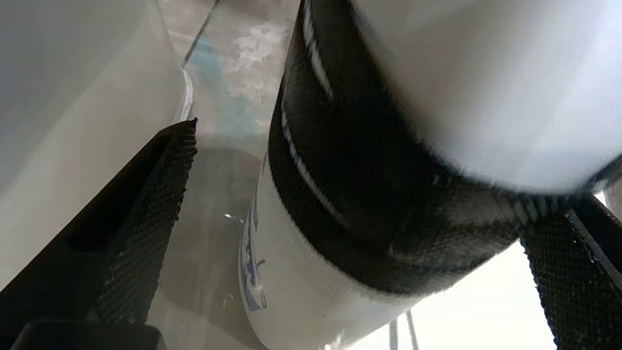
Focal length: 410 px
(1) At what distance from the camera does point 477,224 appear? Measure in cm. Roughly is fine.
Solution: Depth: 7 cm.
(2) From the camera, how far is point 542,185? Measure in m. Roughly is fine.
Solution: Roughly 0.06 m from the viewpoint.
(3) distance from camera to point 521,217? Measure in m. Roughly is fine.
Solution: Maybe 0.07 m.
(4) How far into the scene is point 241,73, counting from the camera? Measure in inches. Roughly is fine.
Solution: The camera is 12 in from point 241,73.
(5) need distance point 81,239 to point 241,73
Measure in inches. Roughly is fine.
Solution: Around 10 in, point to point.
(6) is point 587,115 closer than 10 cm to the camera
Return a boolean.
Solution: true
